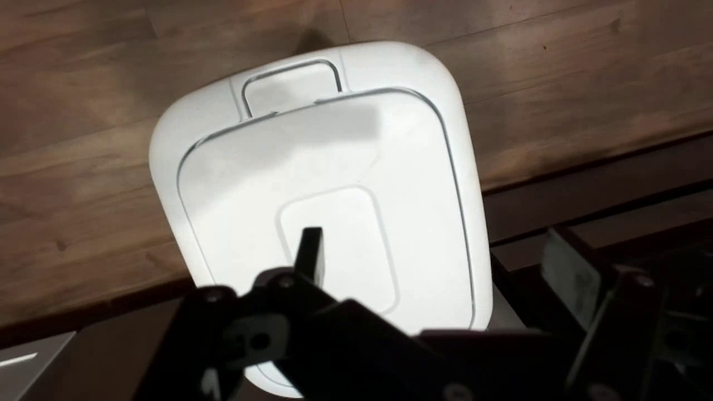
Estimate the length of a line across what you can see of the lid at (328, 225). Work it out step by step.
Physical size ≈ 25.9 cm
Edges: (200, 247), (458, 203)
Size in pixels = sqrt((458 - 200)^2 + (247 - 203)^2) = 262 px
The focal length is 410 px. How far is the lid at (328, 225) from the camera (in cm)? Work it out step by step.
Depth = focal length * physical size / size in pixels = 410 * 25.9 / 262 = 40.5 cm
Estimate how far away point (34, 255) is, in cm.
101.2
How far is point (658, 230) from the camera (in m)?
0.73
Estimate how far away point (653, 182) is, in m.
0.88
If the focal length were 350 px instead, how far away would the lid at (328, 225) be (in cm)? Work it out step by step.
Depth = focal length * physical size / size in pixels = 350 * 25.9 / 262 = 34.6 cm
